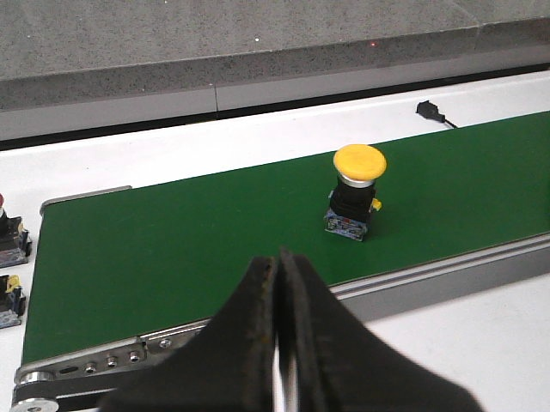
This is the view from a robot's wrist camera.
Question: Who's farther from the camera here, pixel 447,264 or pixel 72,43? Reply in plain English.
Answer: Of the pair pixel 447,264 and pixel 72,43, the one farther out is pixel 72,43.

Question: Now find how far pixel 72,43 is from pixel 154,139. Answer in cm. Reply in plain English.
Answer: The actual distance between pixel 154,139 and pixel 72,43 is close to 15.5 centimeters.

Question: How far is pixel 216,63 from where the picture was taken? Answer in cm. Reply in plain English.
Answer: The distance from the camera to pixel 216,63 is 52.4 centimeters.

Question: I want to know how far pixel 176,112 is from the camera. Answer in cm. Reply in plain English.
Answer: Pixel 176,112 is at a depth of 57.3 centimeters.

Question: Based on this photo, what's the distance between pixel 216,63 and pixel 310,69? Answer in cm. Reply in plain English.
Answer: Measured point to point, pixel 216,63 and pixel 310,69 are 12.7 centimeters apart.

